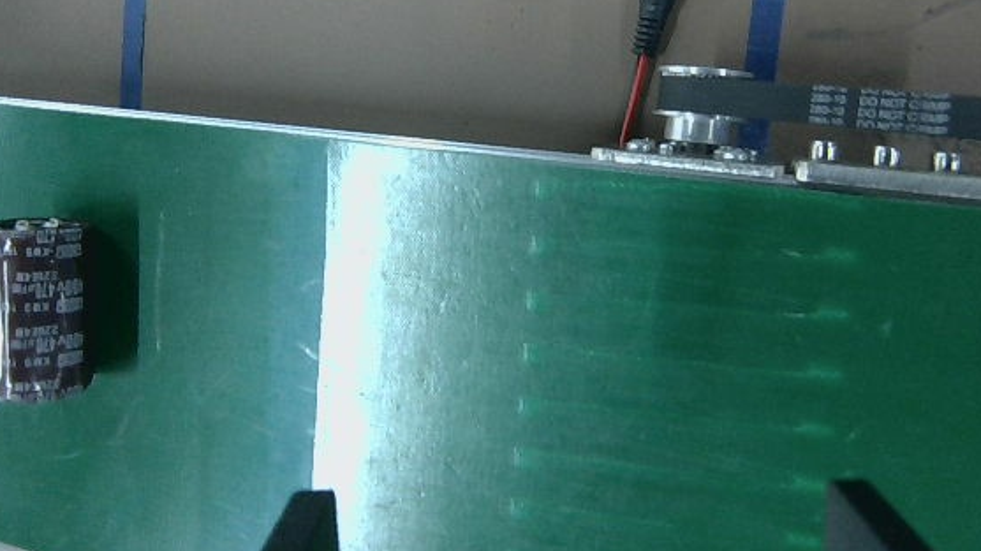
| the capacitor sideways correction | 15.7 centimeters to the left. |
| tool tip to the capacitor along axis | 8.7 centimeters. |
